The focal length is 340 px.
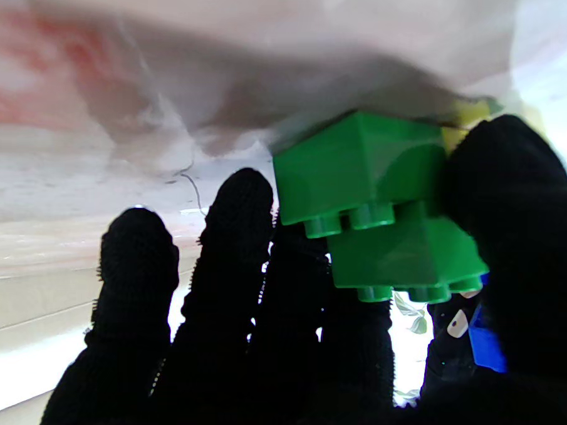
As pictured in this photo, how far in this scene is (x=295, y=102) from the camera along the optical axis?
0.066 meters

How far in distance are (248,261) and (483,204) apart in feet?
0.181

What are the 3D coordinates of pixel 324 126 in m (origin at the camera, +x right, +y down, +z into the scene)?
(0.009, -0.019, 0.076)

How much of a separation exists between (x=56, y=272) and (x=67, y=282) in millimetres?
17

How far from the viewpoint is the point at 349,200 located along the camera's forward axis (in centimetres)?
7.4

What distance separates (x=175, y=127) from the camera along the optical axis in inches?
2.64

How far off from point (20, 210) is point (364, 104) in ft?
0.363

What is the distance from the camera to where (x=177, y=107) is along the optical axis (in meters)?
0.060

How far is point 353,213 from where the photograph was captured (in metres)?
0.076

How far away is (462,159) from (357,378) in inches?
2.69

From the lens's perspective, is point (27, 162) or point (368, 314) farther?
point (368, 314)

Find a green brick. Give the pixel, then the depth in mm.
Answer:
[358, 164], 73 mm

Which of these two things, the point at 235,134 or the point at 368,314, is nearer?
the point at 235,134

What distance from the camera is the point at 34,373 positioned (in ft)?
1.162

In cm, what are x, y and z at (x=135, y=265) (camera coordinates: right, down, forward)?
(-4.0, 1.4, 8.9)

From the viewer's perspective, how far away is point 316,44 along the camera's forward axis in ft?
0.161

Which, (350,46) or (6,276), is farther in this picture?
(6,276)

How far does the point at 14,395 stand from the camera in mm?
341
